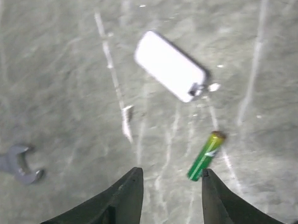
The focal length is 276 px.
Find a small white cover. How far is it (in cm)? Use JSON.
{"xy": [171, 65], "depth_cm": 20.4}
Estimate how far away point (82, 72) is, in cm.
24.6
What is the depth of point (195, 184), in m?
0.226
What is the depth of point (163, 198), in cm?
24.4
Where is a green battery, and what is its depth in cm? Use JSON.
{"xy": [206, 155], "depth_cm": 20.5}
